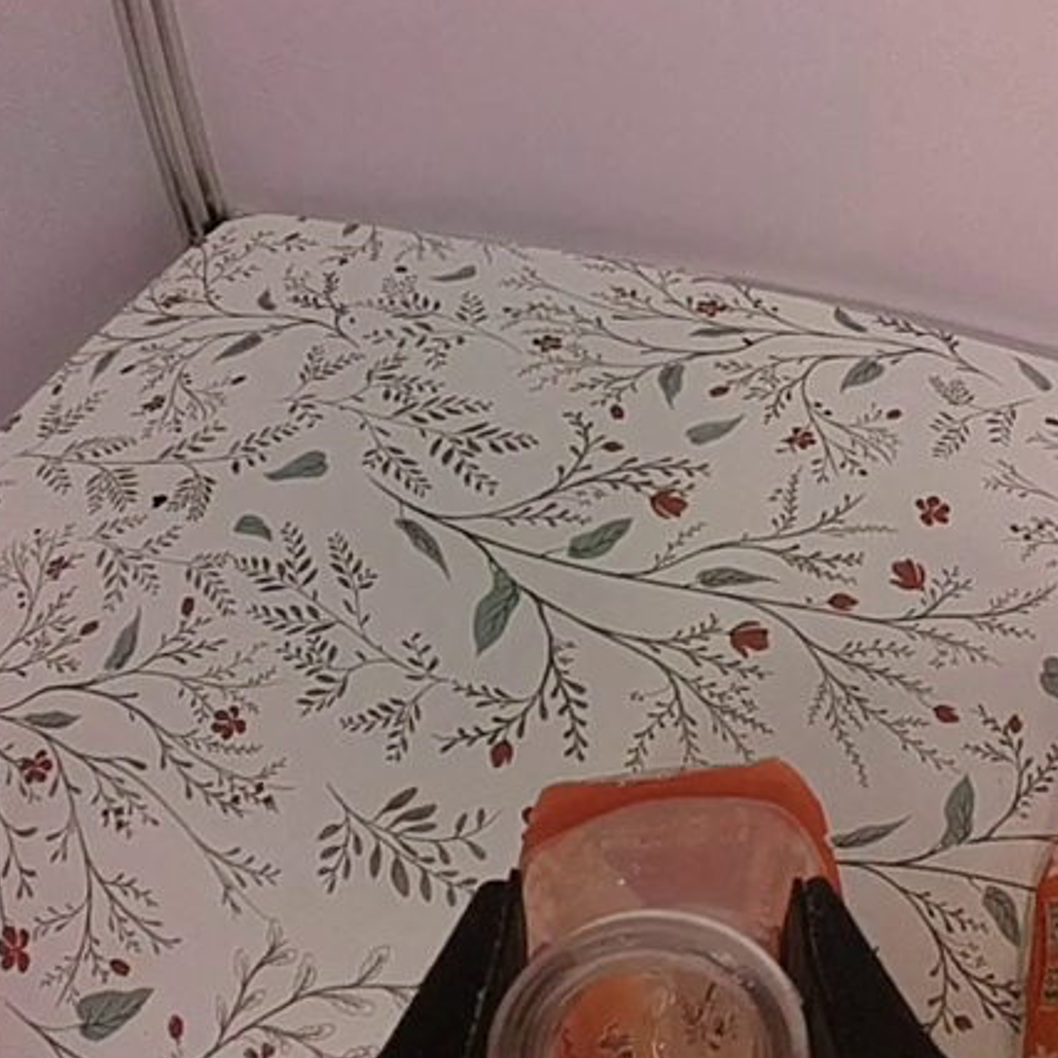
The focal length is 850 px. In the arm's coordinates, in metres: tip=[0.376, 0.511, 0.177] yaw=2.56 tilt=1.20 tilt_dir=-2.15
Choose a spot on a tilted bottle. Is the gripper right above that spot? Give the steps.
Tilted bottle: pixel (666, 850)
Going straight down, the gripper lands at: (658, 1048)
Gap right in the picture ≈ 0.001 m
Gap up in the picture ≈ 0.015 m
Picture right, in the arm's axes = (cos(yaw), sin(yaw)) = (cos(2.56), sin(2.56)) = (-0.836, 0.549)
Picture up, in the arm's axes = (-sin(yaw), cos(yaw)) = (-0.549, -0.836)
Move = gap right · picture right + gap up · picture up = 0.001 · (-0.836, 0.549) + 0.015 · (-0.549, -0.836) = (-0.009, -0.012) m
Target = tip + move = (0.376, 0.511) + (-0.009, -0.012) = (0.367, 0.499) m
Distance to move = √((-0.009)² + (-0.012)²) = 0.015 m
Lined up (within 0.02 m)? 0.015 < 0.02, so yes
